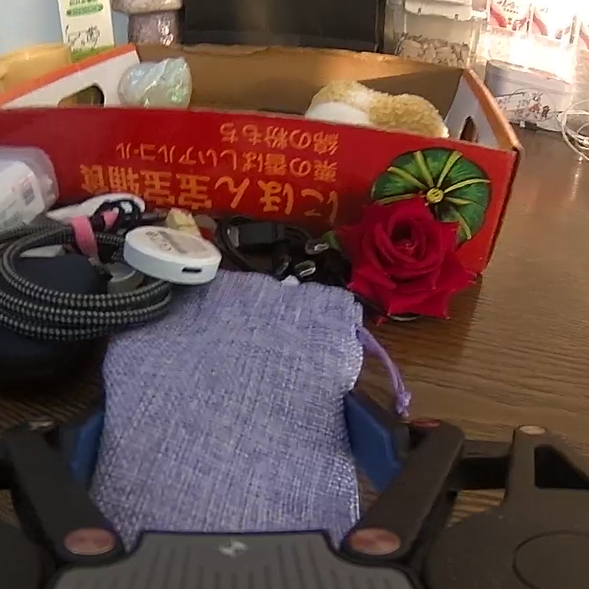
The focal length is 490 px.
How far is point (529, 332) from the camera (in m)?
0.199
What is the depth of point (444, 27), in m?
0.461
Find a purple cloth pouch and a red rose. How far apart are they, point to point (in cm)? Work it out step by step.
Purple cloth pouch: pixel (224, 430), depth ≈ 13.2 cm
Red rose: pixel (402, 256), depth ≈ 19.2 cm
Offset in the image plane ≈ 8.9 cm
Depth offset = 19.2 - 13.2 = 6.0 cm
Total distance = √(offset in the image plane² + depth offset²) = √(8.9² + 6.0²) = 10.7 cm
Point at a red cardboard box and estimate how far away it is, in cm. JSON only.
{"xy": [242, 150], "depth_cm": 23.6}
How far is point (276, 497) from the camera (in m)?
0.117
